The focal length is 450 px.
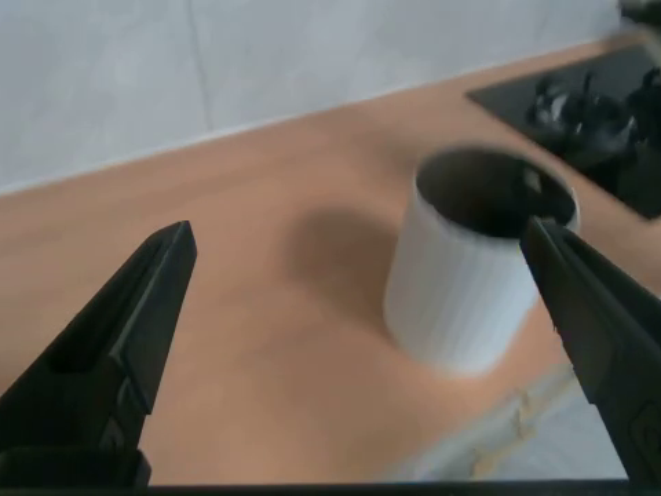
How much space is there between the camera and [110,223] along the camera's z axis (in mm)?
616

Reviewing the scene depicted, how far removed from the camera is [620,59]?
1.106 meters

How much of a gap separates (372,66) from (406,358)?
58.0cm

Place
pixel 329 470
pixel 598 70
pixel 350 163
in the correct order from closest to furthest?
pixel 329 470 < pixel 350 163 < pixel 598 70

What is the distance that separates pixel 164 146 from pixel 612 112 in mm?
845

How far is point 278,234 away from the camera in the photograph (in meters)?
0.621

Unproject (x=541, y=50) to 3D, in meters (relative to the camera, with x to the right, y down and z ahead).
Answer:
(0.513, -0.480, 1.092)

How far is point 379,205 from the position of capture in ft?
2.212

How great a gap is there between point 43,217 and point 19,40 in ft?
0.732

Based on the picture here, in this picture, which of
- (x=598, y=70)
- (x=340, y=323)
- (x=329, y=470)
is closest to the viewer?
(x=329, y=470)

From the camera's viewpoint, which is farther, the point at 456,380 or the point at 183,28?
the point at 183,28

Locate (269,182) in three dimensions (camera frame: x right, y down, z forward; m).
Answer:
(-0.095, -0.101, 0.697)

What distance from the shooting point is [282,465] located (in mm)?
419

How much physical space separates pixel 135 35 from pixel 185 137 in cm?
17.5

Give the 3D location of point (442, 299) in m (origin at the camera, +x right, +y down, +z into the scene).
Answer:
(0.104, 0.048, 0.418)

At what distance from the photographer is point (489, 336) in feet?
1.402

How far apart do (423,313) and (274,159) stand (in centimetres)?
40.1

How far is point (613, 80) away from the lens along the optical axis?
104.1 centimetres

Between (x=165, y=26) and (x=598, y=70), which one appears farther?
(x=598, y=70)

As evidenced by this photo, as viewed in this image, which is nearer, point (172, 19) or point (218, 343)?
point (218, 343)

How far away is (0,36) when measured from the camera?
526 mm

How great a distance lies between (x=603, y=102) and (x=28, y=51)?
0.997 meters

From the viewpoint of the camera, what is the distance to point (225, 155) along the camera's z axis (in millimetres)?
736
